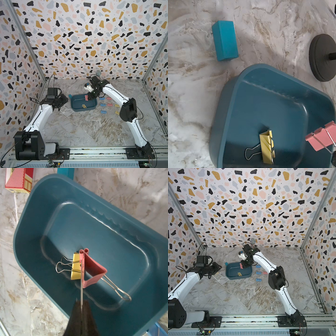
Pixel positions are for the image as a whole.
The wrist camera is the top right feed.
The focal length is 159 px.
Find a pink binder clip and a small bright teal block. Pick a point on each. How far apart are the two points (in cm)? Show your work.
Pink binder clip: at (325, 134), depth ≈ 20.8 cm
Small bright teal block: at (225, 41), depth ≈ 22.7 cm
Gap across the image ≈ 18.0 cm
Depth gap = 22.7 − 20.8 = 1.9 cm
Total distance = √(gap across the image² + depth gap²) = √(18.0² + 1.9²) = 18.1 cm
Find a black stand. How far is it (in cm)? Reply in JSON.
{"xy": [323, 56], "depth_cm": 38.5}
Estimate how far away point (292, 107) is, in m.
0.329
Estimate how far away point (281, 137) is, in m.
0.309
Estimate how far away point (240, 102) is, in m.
0.263
